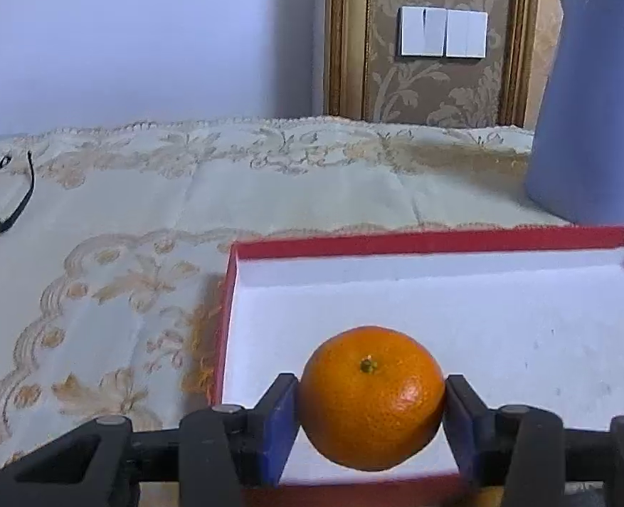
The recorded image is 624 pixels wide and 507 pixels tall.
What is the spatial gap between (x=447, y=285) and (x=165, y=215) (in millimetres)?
254

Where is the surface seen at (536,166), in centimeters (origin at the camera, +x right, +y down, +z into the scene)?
(22.1, -8.7, 48.8)

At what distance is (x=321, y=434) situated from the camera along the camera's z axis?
0.135 m

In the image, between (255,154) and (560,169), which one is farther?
(255,154)

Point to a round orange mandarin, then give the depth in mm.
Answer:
(371, 408), 128 mm

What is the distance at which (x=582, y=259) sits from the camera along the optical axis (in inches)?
14.71

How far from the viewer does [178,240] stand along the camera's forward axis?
0.424 metres

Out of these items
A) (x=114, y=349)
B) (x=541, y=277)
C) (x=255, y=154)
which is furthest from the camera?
(x=255, y=154)

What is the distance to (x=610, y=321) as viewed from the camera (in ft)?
1.059

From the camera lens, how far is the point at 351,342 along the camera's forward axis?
0.465 feet

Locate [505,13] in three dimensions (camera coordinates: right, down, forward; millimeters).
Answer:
(362, -464, 898)

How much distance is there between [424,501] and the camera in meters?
0.206

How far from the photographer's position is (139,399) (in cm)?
27.4

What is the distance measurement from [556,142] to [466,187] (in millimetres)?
105

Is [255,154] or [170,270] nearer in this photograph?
[170,270]

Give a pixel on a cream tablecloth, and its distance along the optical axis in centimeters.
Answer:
[318, 191], 50.4 centimeters

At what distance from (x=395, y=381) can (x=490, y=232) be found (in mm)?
261

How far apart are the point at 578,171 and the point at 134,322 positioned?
39.3cm

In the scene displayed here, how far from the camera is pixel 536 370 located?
0.288 meters
